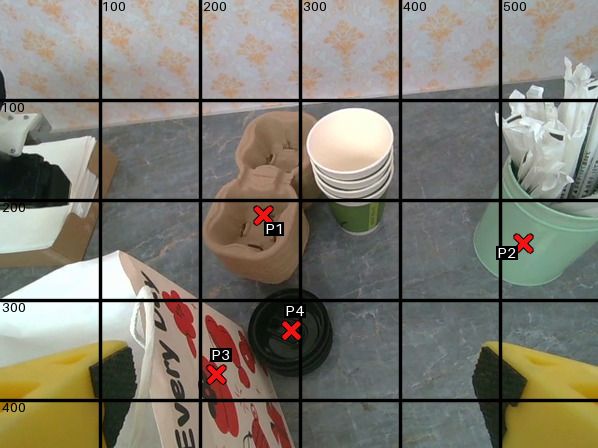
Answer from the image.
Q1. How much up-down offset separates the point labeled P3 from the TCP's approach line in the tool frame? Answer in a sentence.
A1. I'd say 5.8 inches down.

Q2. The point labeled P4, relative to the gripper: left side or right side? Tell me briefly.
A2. Confirmed: left.

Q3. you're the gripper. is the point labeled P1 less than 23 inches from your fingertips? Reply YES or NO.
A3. YES

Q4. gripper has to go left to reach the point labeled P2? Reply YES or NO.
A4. NO

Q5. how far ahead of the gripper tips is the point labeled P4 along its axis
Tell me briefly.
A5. 9.8 inches or so.

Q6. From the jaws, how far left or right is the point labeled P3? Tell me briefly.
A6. Estimate: 2.5 inches to the left.

